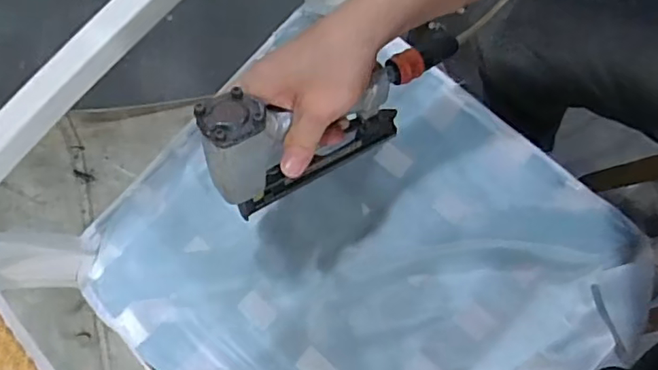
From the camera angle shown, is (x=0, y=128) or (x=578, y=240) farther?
(x=578, y=240)

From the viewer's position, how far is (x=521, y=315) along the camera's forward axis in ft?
1.834

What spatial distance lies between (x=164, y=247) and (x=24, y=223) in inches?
23.42

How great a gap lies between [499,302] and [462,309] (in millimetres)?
38

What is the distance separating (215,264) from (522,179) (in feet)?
1.152

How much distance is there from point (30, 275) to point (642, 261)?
0.598 meters

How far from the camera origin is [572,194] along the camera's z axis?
1.938ft

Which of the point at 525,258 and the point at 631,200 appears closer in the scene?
the point at 525,258

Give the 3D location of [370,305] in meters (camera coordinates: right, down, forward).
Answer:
(0.044, 0.129, 0.586)

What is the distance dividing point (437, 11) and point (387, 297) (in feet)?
1.000

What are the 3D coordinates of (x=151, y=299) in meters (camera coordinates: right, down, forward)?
(-0.193, 0.124, 0.590)

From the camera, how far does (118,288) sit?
595 mm

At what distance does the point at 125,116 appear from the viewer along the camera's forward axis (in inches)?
41.71

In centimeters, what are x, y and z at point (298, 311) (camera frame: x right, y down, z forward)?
(-3.3, 13.6, 58.2)

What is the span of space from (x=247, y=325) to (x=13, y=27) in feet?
3.080

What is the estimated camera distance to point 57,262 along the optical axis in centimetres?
54.1

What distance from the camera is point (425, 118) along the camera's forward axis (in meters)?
0.621

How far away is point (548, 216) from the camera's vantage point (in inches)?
23.14

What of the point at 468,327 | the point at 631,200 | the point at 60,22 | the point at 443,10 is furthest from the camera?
the point at 60,22

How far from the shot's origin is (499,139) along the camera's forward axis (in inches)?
24.30

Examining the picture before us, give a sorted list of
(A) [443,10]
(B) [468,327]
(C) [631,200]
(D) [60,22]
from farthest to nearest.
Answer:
1. (D) [60,22]
2. (C) [631,200]
3. (B) [468,327]
4. (A) [443,10]

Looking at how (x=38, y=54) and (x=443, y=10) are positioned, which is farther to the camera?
(x=38, y=54)

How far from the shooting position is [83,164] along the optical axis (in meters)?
1.061
